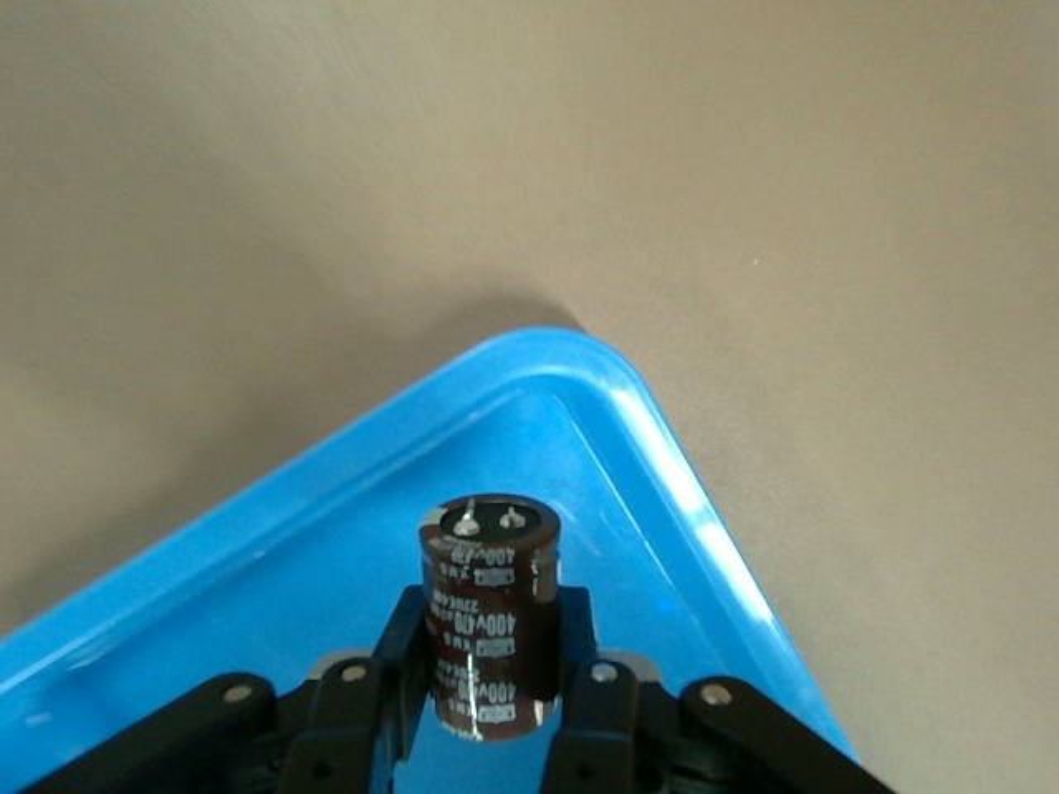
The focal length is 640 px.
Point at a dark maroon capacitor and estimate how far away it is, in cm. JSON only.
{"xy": [490, 545], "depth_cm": 12.5}
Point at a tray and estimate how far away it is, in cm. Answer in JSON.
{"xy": [288, 574], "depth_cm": 22.1}
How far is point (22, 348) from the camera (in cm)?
20.0
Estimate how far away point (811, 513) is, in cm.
24.0
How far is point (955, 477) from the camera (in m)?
0.243
